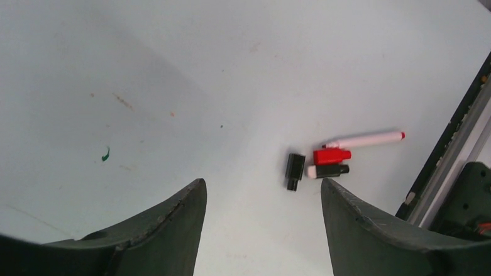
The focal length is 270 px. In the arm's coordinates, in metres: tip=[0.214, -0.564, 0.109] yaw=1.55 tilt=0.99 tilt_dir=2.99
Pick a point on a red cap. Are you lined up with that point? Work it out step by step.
Red cap: pixel (330, 155)
Going straight down, the gripper lands at: (244, 181)
Gap right in the picture ~ 0.077 m
Gap up in the picture ~ 0.024 m
Picture right, in the arm's axes = (cos(yaw), sin(yaw)) = (cos(1.55), sin(1.55)) = (0.021, 1.000)
Picture up, in the arm's axes = (-sin(yaw), cos(yaw)) = (-1.000, 0.021)
Move = gap right * picture right + gap up * picture up = 0.077 * (0.021, 1.000) + 0.024 * (-1.000, 0.021) = (-0.022, 0.078) m
New position = tip + move = (0.214, -0.564) + (-0.022, 0.078) = (0.192, -0.486) m
Length of the move = sqrt((-0.022)**2 + 0.078**2) = 0.081 m
Lined up (within 0.02 m)? 0.081 >= 0.02, so no
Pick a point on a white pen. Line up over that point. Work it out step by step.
White pen: pixel (363, 141)
Going straight down, the gripper lands at: (244, 181)
Gap right in the picture ~ 0.114 m
Gap up in the picture ~ 0.038 m
Picture right, in the arm's axes = (cos(yaw), sin(yaw)) = (cos(1.55), sin(1.55)) = (0.021, 1.000)
Picture up, in the arm's axes = (-sin(yaw), cos(yaw)) = (-1.000, 0.021)
Move = gap right * picture right + gap up * picture up = 0.114 * (0.021, 1.000) + 0.038 * (-1.000, 0.021) = (-0.036, 0.115) m
New position = tip + move = (0.214, -0.564) + (-0.036, 0.115) = (0.178, -0.449) m
Length of the move = sqrt((-0.036)**2 + 0.115**2) = 0.121 m
Lined up to begin with (within 0.02 m)? 0.121 >= 0.02, so no
